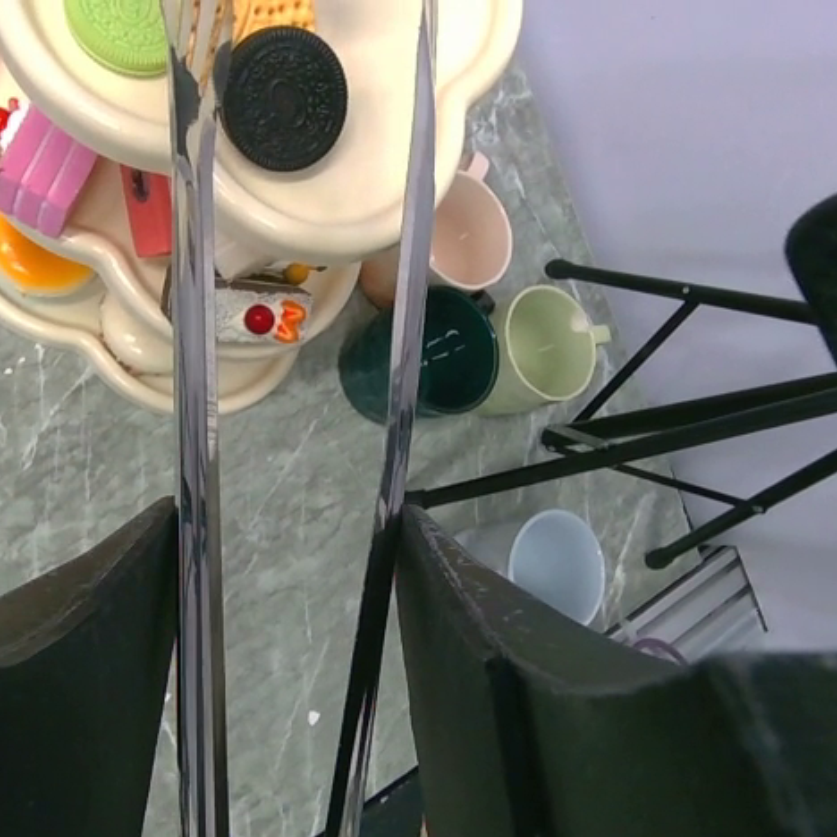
Is the light green mug at pixel [549, 340] closest to the right or left edge of the photo?
Answer: right
Relative to the gripper in the camera image, which side does the dark green mug at pixel [458, 340] occupy, left or right?
Answer: right
